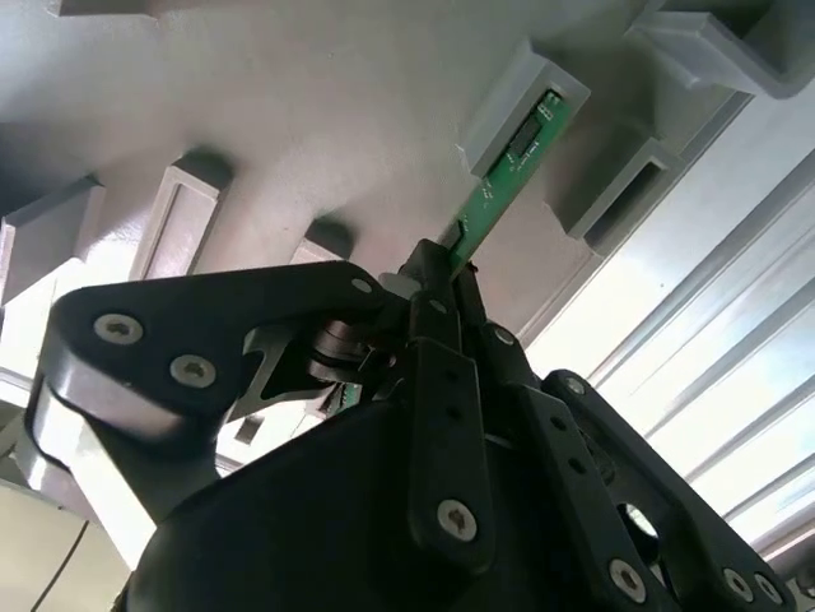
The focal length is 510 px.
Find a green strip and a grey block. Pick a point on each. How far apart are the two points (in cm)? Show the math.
Green strip: at (490, 198), depth: about 15.2 cm
Grey block: at (530, 75), depth: about 13.5 cm
Difference in the image plane: about 3.1 cm
Depth difference = 15.2 - 13.5 = 1.7 cm
Distance = sqrt(difference in the image plane^2 + depth difference^2) = sqrt(3.1^2 + 1.7^2) = 3.5 cm
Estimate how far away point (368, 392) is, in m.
0.114
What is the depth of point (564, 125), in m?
0.133
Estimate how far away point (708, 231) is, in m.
0.179
